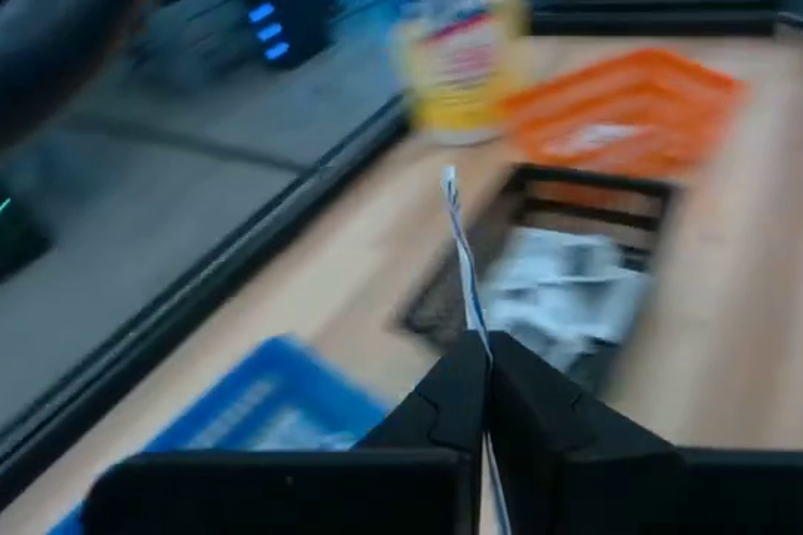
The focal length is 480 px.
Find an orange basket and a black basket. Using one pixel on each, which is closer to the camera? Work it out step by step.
Orange basket: at (628, 118), depth ≈ 43.3 cm
Black basket: at (622, 210), depth ≈ 30.6 cm
Depths: 30.6 < 43.3
Closer to the camera: black basket
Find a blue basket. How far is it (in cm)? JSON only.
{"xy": [281, 406], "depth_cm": 25.1}
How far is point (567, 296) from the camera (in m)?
0.29
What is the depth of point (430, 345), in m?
0.27
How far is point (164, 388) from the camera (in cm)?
33.2
